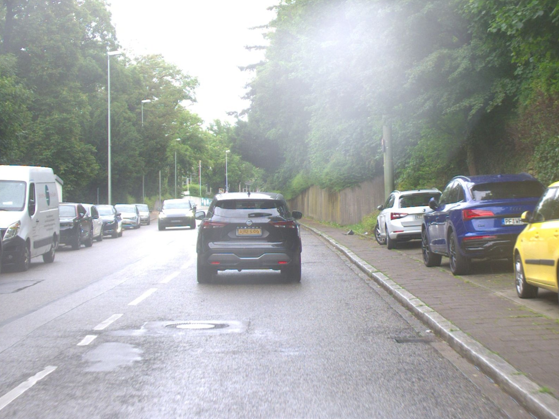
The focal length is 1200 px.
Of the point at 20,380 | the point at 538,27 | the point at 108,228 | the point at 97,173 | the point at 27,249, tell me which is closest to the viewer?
the point at 20,380

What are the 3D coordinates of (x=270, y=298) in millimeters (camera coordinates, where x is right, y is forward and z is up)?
(-139, 17970, -1324)

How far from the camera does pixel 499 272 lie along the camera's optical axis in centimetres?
2049

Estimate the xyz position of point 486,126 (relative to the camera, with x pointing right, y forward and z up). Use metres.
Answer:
(5.88, 34.06, 2.35)

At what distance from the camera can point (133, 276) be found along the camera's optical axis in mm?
23688

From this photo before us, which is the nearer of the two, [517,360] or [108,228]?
[517,360]

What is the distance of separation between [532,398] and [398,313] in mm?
7435

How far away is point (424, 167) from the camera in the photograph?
42.4 metres

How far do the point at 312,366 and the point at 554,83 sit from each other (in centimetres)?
1619

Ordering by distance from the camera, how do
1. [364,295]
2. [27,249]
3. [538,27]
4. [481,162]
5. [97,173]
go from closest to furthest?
[364,295]
[538,27]
[27,249]
[481,162]
[97,173]

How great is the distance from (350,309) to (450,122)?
18481mm

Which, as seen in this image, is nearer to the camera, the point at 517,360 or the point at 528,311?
the point at 517,360

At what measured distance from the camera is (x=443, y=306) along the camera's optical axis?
1534cm

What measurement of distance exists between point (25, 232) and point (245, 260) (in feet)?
27.5

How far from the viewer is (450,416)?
27.1 ft

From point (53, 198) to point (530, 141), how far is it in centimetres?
1208

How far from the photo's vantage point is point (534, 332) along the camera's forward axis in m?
12.3

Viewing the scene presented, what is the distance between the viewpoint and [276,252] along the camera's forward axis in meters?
20.0

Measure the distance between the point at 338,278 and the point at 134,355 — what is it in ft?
35.9

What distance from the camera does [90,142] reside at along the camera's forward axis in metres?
76.2

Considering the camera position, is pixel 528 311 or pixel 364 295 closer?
pixel 528 311

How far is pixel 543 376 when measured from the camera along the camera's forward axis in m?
9.26

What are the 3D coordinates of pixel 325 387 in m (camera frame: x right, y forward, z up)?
(0.37, 9.58, -1.41)
